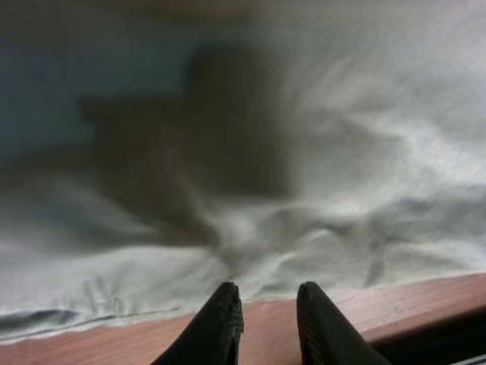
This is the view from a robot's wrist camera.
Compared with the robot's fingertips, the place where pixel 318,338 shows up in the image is lower.
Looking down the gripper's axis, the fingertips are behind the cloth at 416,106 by 1.5 cm.
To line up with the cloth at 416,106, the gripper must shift right.
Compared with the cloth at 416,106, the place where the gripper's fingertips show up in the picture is lower.
